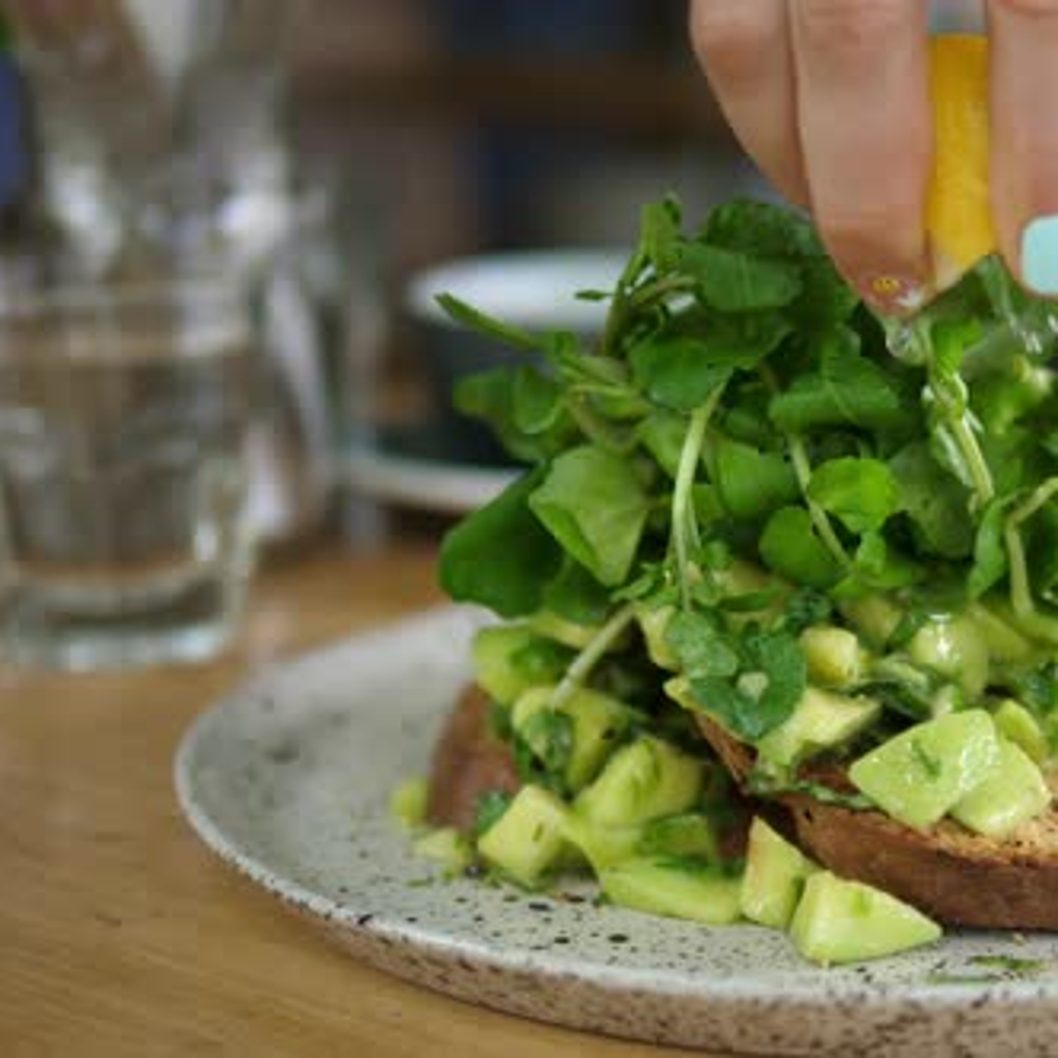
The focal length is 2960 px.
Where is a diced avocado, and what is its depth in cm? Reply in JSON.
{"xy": [855, 922], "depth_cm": 46.4}
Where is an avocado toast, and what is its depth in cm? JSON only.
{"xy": [862, 623], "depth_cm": 49.7}
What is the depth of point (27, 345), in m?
0.659
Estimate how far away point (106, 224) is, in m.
0.731
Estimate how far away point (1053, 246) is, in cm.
44.5
